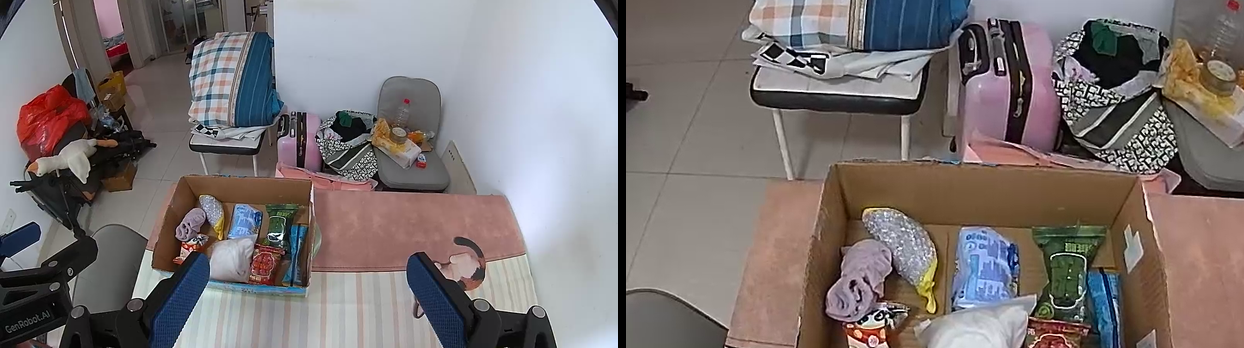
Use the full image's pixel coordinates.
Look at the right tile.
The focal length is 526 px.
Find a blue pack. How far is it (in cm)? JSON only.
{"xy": [984, 275], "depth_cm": 55.4}
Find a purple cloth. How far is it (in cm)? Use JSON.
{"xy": [856, 282], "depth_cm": 51.4}
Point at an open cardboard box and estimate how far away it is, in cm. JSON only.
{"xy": [831, 220], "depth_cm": 55.7}
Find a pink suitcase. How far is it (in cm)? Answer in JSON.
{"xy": [1007, 82], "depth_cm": 115.8}
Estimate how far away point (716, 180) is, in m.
1.638
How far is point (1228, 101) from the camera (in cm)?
110.2
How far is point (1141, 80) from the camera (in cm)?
123.1
